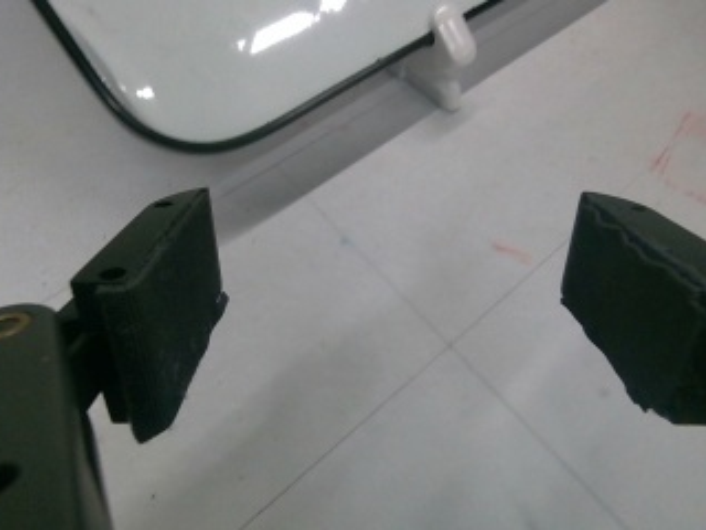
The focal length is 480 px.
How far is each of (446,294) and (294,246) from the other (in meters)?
0.054

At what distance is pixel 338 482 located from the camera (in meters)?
0.130

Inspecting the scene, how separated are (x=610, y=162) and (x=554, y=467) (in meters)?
0.121

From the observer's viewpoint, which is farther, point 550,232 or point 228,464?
point 550,232

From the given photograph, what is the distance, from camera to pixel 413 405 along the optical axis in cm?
14.0

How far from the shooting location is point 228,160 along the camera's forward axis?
0.184 meters

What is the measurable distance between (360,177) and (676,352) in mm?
126

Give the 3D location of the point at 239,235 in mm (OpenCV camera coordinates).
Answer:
(-39, -10, 168)

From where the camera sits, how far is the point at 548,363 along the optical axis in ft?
0.483

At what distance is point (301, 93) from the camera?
0.155 meters

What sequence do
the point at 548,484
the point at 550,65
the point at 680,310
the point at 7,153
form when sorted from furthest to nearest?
the point at 550,65
the point at 7,153
the point at 548,484
the point at 680,310

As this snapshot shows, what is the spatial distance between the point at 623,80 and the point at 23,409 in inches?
9.57

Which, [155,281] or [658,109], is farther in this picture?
[658,109]

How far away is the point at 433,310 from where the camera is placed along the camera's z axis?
155 mm

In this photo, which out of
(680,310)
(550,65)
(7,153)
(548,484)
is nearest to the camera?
(680,310)

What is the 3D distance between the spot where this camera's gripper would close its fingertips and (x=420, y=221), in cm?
6.7

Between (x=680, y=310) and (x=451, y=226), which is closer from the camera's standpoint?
(x=680, y=310)

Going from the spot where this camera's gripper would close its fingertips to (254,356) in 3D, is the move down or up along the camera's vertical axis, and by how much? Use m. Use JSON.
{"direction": "down", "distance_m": 0.033}

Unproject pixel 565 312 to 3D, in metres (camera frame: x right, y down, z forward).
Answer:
(0.070, 0.016, 0.155)

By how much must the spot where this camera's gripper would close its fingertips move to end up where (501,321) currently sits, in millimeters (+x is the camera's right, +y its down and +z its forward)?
(41, 23, 46)

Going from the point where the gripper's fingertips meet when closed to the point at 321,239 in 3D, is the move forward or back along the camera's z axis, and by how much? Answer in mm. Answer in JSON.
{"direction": "forward", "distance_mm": 60}

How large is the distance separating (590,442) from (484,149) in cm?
11.2

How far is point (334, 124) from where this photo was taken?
0.194 metres

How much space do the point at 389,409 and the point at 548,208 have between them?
3.75 inches

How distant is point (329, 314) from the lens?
15.4cm

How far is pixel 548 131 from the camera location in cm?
19.5

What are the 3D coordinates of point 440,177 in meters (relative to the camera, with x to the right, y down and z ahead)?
(0.033, -0.033, 0.182)
